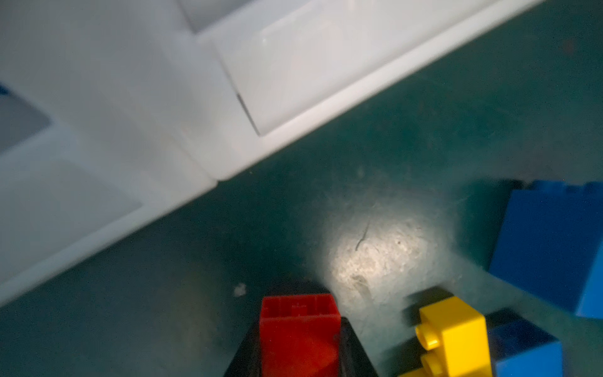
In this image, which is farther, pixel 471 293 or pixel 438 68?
pixel 471 293

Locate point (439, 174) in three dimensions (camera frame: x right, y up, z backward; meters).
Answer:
(0.062, 0.011, -0.092)

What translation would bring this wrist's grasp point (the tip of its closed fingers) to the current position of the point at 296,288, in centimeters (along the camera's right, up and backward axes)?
(0.0, 1.3, -0.3)

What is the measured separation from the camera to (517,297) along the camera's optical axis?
0.106 meters

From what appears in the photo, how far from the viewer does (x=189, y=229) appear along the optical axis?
8.8cm

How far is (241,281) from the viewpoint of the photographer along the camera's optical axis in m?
0.095

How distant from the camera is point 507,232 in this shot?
97 mm

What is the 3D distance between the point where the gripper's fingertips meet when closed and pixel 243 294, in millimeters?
27

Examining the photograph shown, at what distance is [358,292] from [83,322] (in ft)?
0.405

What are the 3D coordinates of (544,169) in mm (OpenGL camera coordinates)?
(111, 14, -95)

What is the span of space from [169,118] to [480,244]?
0.471 ft

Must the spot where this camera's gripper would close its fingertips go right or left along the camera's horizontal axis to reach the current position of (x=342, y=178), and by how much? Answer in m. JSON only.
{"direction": "right", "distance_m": 0.019}

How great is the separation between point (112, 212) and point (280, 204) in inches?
2.61

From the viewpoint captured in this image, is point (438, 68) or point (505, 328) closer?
point (438, 68)

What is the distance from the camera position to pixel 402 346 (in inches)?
4.18

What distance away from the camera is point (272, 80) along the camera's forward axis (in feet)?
0.254

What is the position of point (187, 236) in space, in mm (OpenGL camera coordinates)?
(-47, -14, -89)

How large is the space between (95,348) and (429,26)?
0.188m

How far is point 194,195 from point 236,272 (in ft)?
0.118

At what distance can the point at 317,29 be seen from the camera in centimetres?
7.5

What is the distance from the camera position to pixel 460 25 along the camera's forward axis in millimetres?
81

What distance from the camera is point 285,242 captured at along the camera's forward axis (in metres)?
0.093

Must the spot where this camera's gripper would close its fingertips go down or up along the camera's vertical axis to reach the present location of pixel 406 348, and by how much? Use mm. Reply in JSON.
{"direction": "down", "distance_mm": 19}

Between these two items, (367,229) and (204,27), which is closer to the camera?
(204,27)

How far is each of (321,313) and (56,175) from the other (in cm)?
11.3
